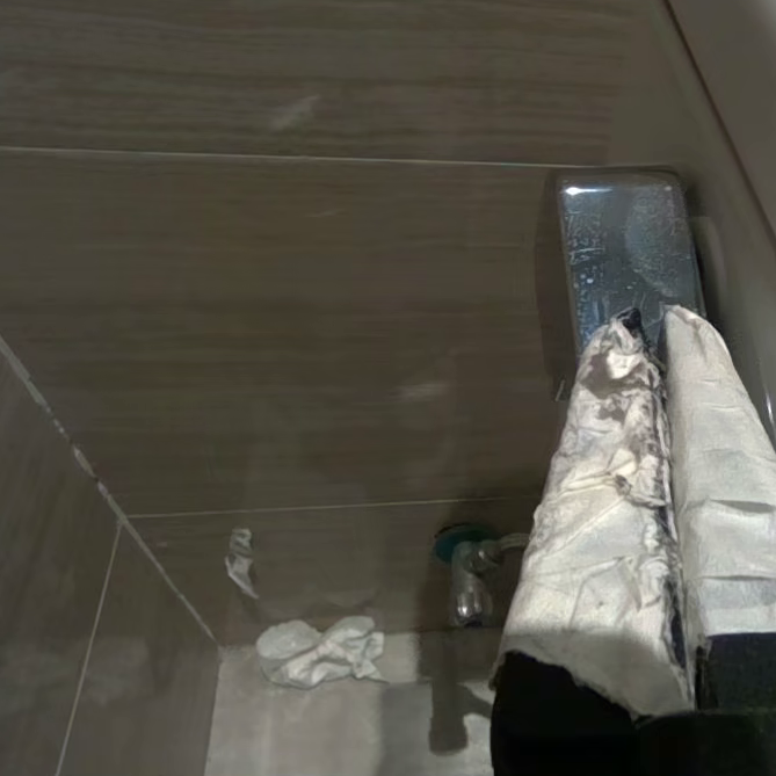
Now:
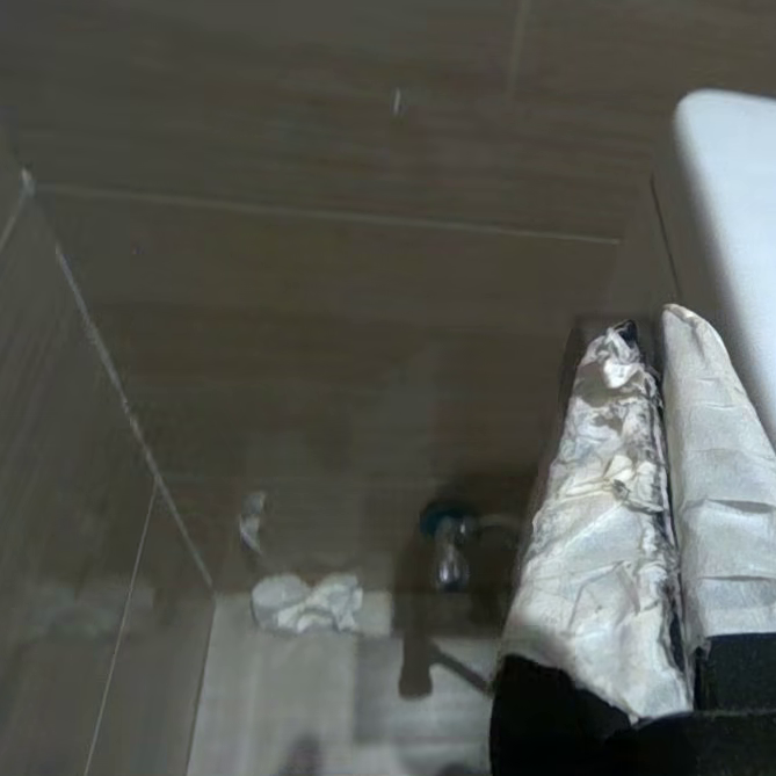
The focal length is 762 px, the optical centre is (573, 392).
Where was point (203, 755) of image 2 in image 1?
out of view
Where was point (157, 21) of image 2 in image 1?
out of view
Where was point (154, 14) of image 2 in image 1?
out of view
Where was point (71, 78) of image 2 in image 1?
out of view
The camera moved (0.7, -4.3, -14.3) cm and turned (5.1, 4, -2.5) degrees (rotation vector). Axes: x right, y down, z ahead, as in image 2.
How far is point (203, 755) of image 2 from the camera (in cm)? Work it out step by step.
In image 1: out of view, so can't triangulate
Depth ≈ 83.7 cm
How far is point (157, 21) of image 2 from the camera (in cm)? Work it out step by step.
In image 1: out of view, so can't triangulate
Depth ≈ 39.1 cm
